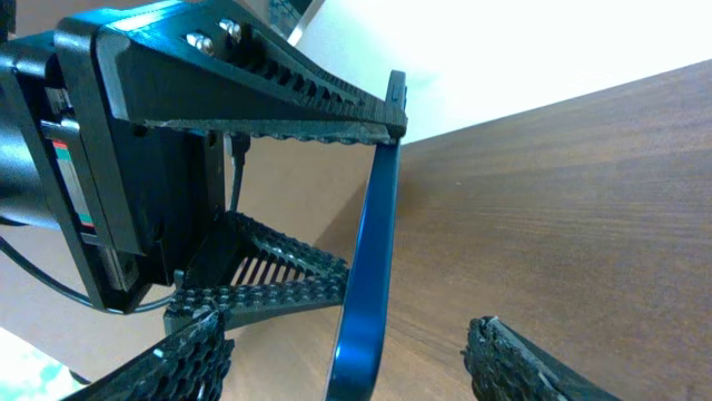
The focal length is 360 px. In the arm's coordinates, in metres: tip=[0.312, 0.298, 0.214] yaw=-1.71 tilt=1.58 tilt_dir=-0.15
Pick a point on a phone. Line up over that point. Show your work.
Phone: pixel (373, 256)
Where the gripper would land: below the picture
Error right in the picture ≈ 0.021 m
Error up in the picture ≈ -0.004 m
Picture right, in the arm's axes = (cos(yaw), sin(yaw)) = (cos(-1.71), sin(-1.71)) = (-0.139, -0.990)
Picture up, in the arm's axes = (-sin(yaw), cos(yaw)) = (0.990, -0.139)
Move = error right × picture right + error up × picture up = 0.021 × (-0.139, -0.990) + (-0.004) × (0.990, -0.139) = (-0.007, -0.020) m
New position = tip + move = (0.312, 0.298) + (-0.007, -0.020) = (0.305, 0.278) m
Length of the move = √((-0.007)² + (-0.020)²) = 0.021 m
Lined up before the move (within 0.02 m)? 0.021 ≥ 0.02, so no
